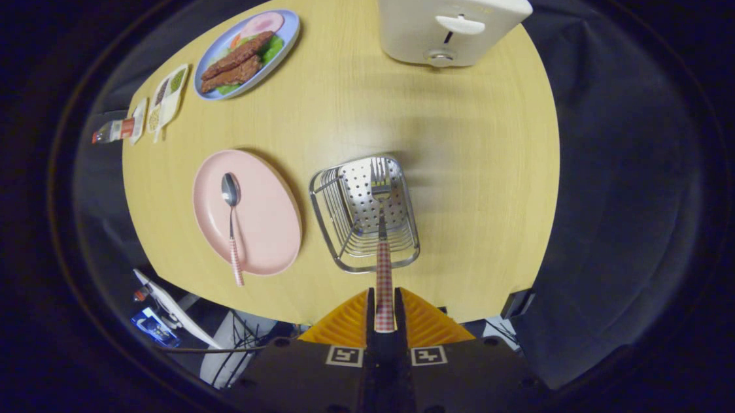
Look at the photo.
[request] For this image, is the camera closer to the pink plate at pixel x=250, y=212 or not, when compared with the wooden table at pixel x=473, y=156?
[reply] No
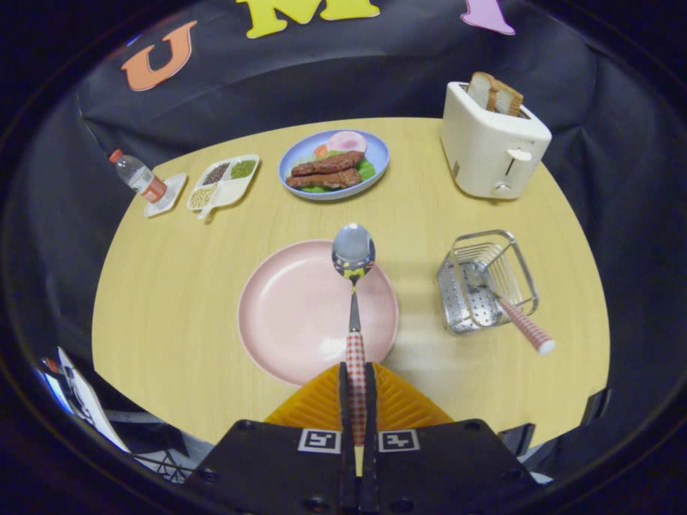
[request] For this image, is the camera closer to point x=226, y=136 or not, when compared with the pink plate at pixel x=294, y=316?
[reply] No
